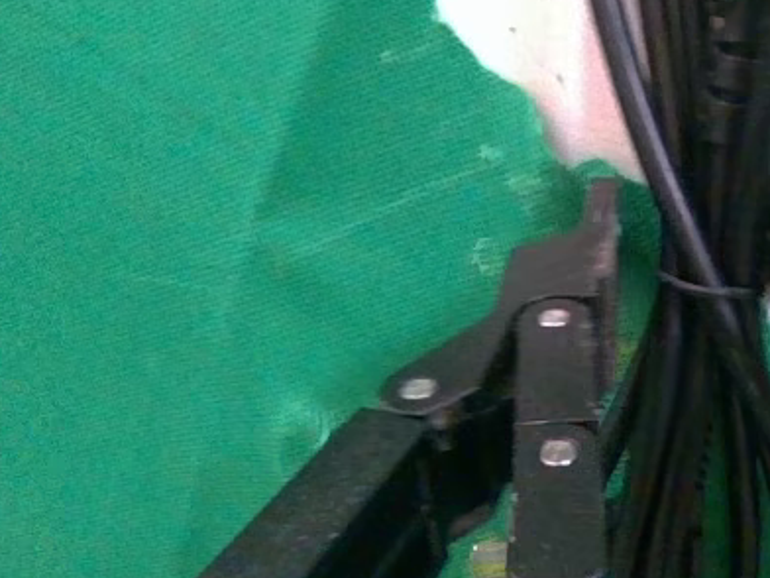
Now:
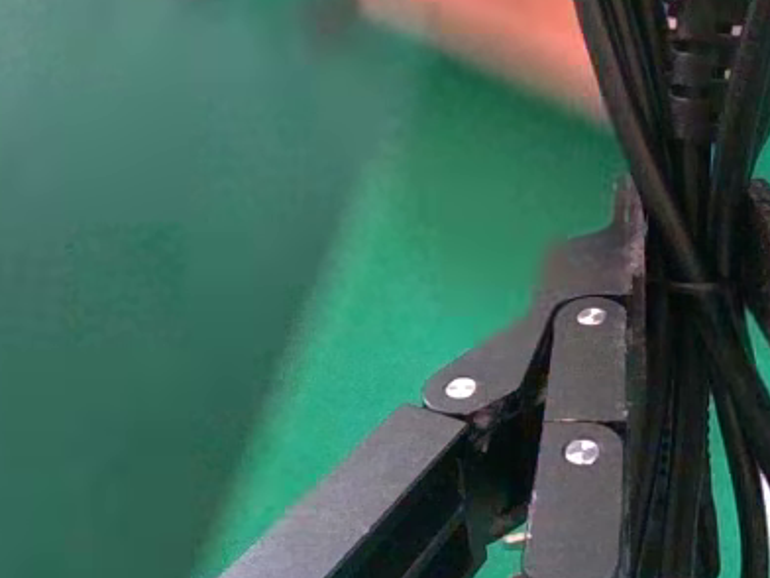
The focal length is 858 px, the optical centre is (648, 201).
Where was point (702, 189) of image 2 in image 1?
moved
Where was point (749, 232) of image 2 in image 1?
on the gripper
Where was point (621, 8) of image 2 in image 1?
moved
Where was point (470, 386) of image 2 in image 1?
on the gripper
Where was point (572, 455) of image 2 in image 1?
on the gripper
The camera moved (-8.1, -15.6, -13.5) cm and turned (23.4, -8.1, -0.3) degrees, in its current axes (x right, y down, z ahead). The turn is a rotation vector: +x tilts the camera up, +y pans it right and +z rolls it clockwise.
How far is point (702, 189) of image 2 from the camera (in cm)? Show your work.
Match in image 1: it moved, so can't triangulate
Estimated depth ≈ 14.7 cm
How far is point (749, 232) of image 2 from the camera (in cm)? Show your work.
Match in image 1: it moves with the camera, so can't triangulate
Estimated depth ≈ 15.2 cm
